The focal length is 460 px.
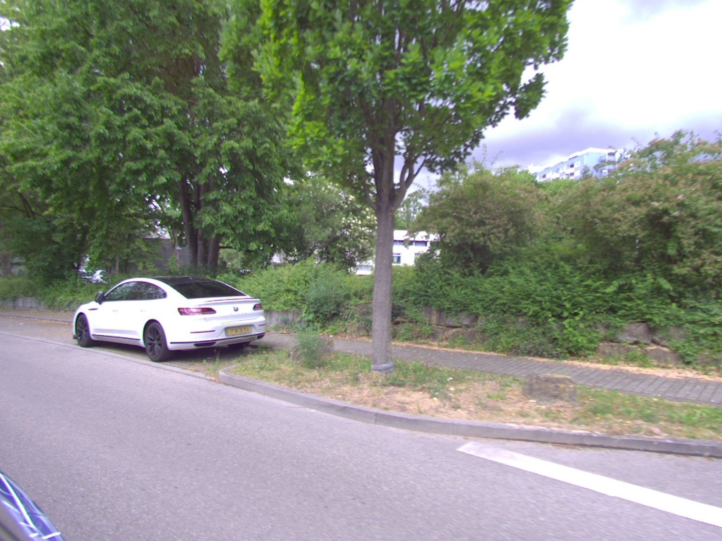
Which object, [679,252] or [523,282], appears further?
[523,282]

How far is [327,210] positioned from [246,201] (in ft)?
10.3

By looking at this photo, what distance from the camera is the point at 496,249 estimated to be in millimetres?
8846

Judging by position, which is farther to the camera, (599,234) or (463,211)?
(463,211)

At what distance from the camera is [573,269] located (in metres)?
7.55

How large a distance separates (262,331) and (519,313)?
4.55m

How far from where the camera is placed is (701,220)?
5.99 metres

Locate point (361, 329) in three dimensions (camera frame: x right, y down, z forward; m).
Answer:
(0.02, 1.25, 10.01)

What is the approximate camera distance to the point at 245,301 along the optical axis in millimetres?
8065

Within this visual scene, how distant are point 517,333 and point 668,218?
9.27ft

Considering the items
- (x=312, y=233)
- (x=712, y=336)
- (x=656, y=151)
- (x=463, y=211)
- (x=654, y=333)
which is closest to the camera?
(x=712, y=336)

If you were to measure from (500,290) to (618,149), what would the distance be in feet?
10.2

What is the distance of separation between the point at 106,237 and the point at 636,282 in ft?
57.5

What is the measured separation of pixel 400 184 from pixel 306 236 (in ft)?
25.6

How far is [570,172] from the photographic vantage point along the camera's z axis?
7.39 m

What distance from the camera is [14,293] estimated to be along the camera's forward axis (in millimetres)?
21060

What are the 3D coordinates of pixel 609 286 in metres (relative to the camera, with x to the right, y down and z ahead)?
(3.92, 0.24, 7.09)

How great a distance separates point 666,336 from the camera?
6.35 meters

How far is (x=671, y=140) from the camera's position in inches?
275

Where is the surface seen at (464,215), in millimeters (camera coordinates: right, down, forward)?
(1982, -1018, 8694)

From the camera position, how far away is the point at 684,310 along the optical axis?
628cm

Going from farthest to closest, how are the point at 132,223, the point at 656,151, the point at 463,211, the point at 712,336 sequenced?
the point at 132,223 → the point at 463,211 → the point at 656,151 → the point at 712,336

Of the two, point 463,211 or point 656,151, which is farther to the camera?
point 463,211
